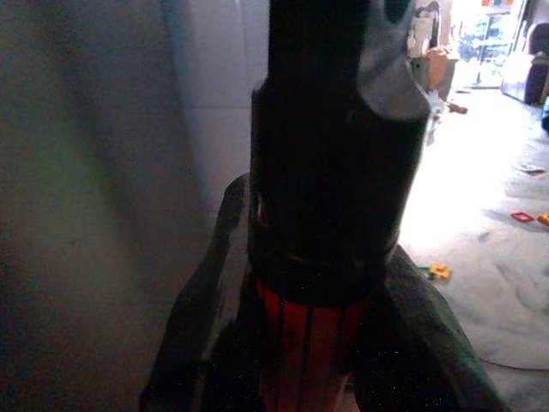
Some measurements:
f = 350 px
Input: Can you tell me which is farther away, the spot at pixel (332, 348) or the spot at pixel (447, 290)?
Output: spot at pixel (447, 290)
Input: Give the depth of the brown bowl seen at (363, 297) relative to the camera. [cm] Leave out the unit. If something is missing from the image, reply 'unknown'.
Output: unknown
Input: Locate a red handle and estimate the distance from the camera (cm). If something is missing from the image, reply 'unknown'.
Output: (309, 352), 6.4 cm
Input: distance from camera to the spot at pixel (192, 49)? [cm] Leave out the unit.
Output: 63.6
